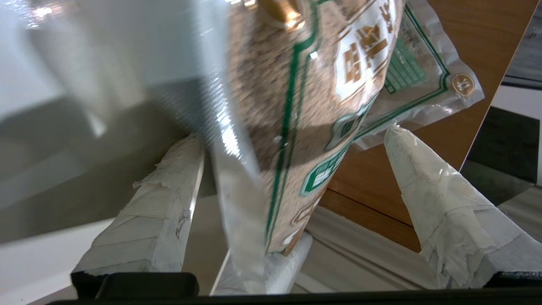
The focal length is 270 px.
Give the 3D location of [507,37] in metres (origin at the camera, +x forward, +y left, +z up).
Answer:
(0.222, -0.191, 0.099)

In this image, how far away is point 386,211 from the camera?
25.0 centimetres

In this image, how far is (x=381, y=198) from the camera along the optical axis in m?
0.25

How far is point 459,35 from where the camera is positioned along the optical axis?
233mm

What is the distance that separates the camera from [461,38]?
0.23m

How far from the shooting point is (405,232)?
0.805 feet

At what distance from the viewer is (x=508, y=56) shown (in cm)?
22.2

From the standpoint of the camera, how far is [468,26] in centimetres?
23.1

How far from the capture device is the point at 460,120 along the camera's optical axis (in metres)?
0.25

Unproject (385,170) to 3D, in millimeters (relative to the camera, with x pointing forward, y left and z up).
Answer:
(250, -101, -12)

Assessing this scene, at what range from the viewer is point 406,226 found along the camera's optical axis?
9.71 inches
